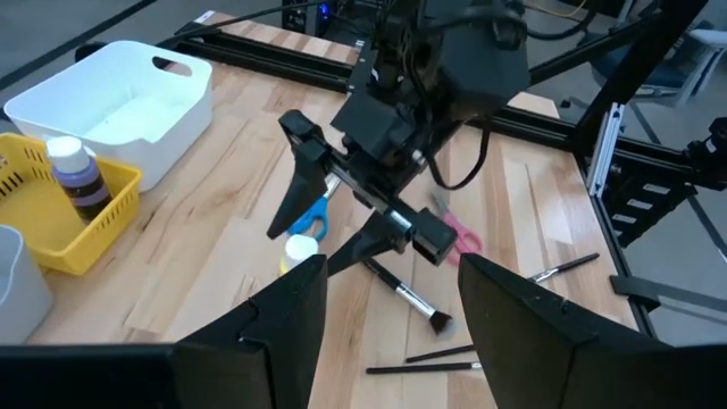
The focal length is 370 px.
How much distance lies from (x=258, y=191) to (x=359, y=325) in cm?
21.1

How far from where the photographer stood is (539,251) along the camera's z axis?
0.480 meters

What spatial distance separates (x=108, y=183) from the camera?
1.287 feet

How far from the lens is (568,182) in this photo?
59.8cm

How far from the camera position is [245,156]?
50.1 cm

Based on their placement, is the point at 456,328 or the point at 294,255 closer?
the point at 294,255

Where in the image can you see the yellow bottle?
(300,250)

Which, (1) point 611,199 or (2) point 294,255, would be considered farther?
(1) point 611,199

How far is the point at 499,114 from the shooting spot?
26.59 inches

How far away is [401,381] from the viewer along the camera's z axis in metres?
0.338

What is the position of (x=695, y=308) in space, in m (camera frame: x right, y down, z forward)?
(1.403, 0.426, 1.547)

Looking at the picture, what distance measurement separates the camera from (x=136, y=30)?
230.5 cm

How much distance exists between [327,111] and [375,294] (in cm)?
33.5

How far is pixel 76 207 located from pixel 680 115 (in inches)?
143.87

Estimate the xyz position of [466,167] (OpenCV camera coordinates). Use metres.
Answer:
(0.157, -0.063, 0.574)

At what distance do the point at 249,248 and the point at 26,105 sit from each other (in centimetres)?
27.7

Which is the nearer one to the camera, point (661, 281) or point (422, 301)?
point (422, 301)

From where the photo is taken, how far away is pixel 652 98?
1963 mm
